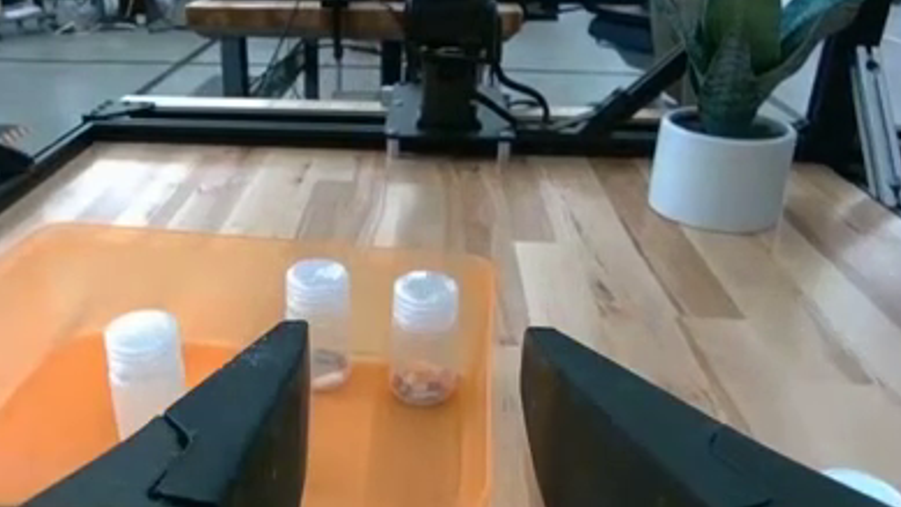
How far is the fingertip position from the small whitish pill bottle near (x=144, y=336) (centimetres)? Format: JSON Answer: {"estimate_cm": 24.2}
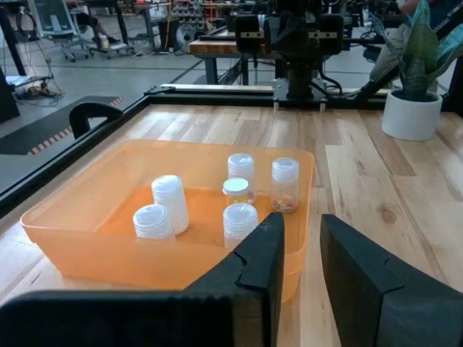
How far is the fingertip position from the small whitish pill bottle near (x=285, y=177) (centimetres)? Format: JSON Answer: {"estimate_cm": 25.9}
